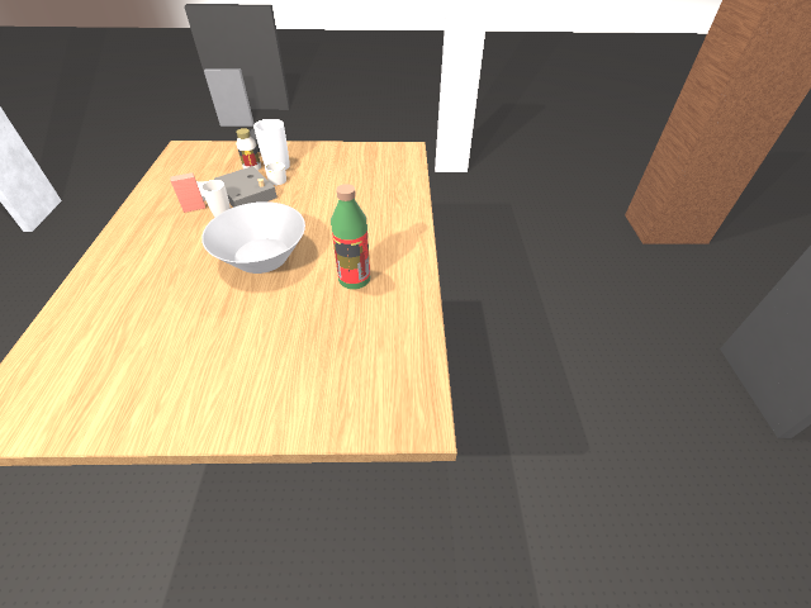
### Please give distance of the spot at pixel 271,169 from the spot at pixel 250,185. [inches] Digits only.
3.7

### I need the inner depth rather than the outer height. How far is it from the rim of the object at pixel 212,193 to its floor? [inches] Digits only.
2.7

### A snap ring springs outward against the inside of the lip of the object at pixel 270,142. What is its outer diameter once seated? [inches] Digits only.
2.4

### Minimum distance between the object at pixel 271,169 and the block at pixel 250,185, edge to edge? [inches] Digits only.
0.5

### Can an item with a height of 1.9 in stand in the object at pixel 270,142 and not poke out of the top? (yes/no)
Yes.

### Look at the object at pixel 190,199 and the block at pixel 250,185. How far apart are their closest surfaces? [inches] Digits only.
1.8

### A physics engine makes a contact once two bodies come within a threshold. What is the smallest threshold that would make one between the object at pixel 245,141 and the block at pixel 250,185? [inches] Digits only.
1.1

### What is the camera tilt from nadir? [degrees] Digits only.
44

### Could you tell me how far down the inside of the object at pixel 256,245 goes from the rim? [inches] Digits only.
2.4

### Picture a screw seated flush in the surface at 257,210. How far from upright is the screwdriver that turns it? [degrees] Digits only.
57

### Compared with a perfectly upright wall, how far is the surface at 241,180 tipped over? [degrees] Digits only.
90

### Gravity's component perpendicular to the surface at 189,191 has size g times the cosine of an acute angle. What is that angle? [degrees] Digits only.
90

